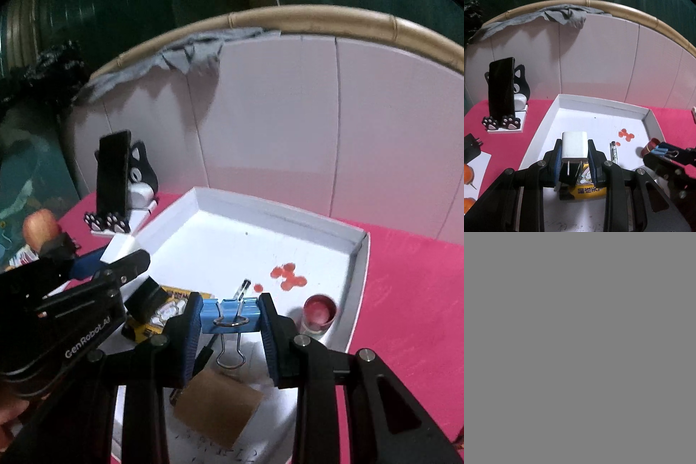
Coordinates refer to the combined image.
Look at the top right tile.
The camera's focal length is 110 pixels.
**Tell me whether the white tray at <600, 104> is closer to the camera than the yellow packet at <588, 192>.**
No.

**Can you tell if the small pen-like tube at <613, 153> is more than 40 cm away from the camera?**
No.

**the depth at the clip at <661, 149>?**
Around 10.6 cm.

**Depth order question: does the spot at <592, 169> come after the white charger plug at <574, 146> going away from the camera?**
No.

